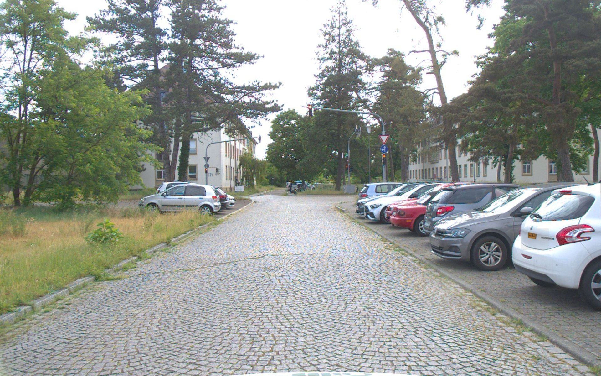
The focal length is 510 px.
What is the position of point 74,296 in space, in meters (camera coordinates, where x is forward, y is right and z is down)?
(7.45, -3.41, 1.57)

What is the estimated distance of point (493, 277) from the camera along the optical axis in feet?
27.2

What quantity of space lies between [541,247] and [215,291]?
452cm

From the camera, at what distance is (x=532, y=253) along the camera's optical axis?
6.85 m

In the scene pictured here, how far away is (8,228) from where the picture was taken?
14.2 meters

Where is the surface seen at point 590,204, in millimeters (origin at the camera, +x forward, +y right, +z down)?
(6425, 3628, 232)

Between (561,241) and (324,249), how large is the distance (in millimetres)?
6002

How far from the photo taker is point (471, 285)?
304 inches

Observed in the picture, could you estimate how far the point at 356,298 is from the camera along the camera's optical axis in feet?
21.9

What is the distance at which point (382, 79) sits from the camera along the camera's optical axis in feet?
210

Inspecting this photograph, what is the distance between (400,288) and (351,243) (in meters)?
5.50

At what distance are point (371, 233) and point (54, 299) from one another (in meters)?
10.2

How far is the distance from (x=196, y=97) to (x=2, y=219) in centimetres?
2872

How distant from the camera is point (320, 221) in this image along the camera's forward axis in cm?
1940

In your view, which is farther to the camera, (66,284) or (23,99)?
(23,99)

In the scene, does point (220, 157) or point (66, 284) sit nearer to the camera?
point (66, 284)

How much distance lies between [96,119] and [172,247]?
38.2 feet

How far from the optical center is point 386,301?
657cm

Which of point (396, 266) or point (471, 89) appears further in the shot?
point (471, 89)

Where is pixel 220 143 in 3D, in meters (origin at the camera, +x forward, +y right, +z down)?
(72.52, -12.12, -5.60)

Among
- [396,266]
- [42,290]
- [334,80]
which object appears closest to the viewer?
[42,290]

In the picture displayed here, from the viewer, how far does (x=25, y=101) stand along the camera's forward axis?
2199 cm

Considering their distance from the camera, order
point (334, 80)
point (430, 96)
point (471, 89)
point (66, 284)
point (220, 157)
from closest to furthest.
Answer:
point (66, 284), point (471, 89), point (430, 96), point (334, 80), point (220, 157)
